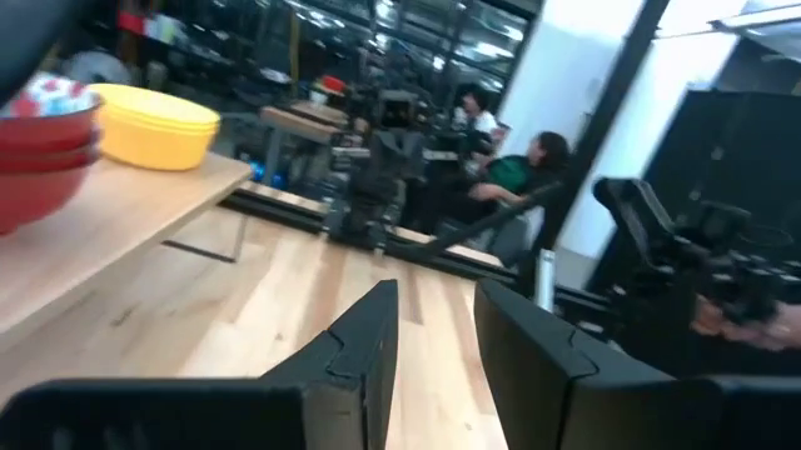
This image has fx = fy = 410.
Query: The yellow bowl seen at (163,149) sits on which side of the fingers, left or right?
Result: left
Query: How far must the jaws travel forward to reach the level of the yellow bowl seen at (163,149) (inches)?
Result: 11.8
